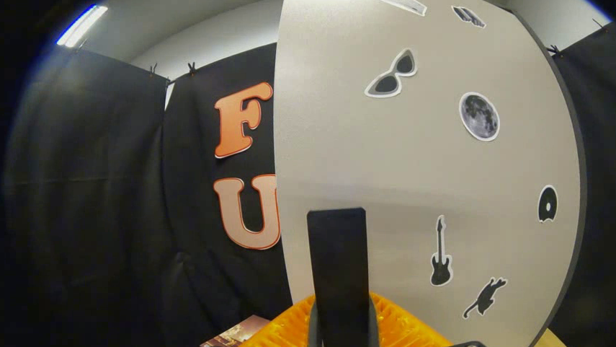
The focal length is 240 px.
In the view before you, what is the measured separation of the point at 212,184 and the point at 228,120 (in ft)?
0.995

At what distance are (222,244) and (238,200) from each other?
22.2cm

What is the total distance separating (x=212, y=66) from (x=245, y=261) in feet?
3.504

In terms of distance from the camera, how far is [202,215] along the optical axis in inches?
36.59

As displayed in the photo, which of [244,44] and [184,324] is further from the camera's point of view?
[244,44]

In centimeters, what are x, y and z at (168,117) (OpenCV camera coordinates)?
(-72.9, -34.7, 103.6)

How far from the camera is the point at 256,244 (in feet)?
2.725

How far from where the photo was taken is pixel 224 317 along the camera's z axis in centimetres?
81.3

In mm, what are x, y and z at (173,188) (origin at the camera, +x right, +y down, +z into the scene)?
(-616, 59, 954)

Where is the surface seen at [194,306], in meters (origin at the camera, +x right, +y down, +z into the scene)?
(-0.541, 0.641, 0.803)

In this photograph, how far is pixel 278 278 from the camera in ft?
2.605

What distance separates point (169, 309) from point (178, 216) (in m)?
0.483

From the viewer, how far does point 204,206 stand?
928 mm

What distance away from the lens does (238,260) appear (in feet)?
2.808

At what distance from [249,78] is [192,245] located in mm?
846

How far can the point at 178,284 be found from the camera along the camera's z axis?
0.811 m

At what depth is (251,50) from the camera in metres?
0.956

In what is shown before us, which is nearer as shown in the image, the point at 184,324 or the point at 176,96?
the point at 184,324

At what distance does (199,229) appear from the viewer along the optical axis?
92.9 centimetres

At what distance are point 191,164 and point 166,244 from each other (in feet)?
1.373
